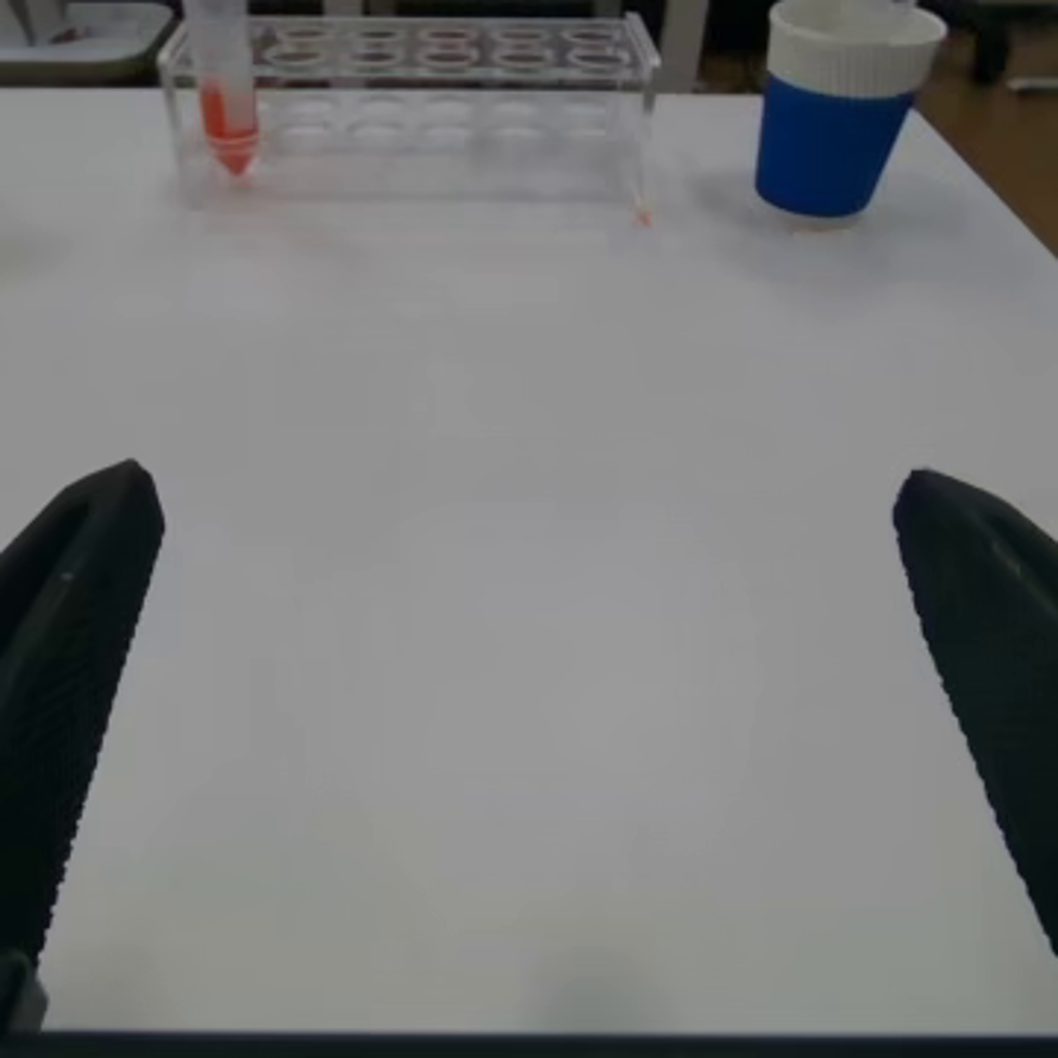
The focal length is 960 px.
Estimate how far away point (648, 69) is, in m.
0.450
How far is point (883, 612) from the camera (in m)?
0.303
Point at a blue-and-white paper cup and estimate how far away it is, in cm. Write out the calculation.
Position in the image: (853, 45)
Edges: (766, 102), (903, 114)
Span in pixels = √((903 − 766)² + (114 − 102)²) = 138 px
Physical span ≈ 6.2 cm
Depth = focal length × physical span / span in pixels = 960 × 6.2 / 138 = 43.1 cm
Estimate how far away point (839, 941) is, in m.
0.228
